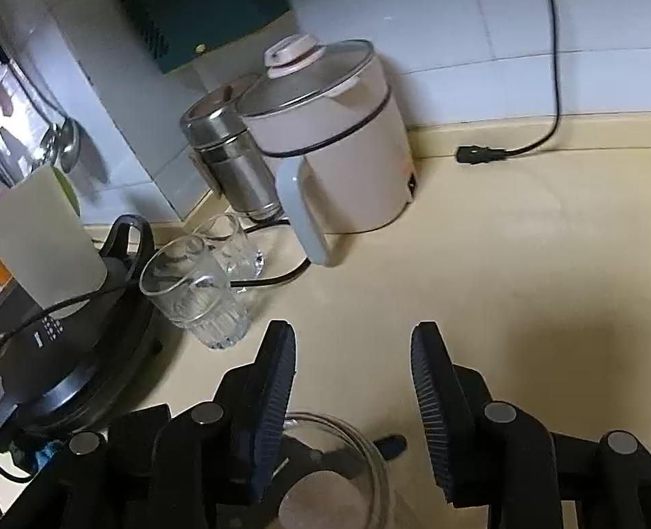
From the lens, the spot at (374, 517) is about 11.8 centimeters away.
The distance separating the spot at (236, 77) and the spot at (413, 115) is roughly 27.0 centimeters.
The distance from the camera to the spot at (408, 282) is 40.2 centimeters.
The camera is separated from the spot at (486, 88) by 43.5 centimeters.
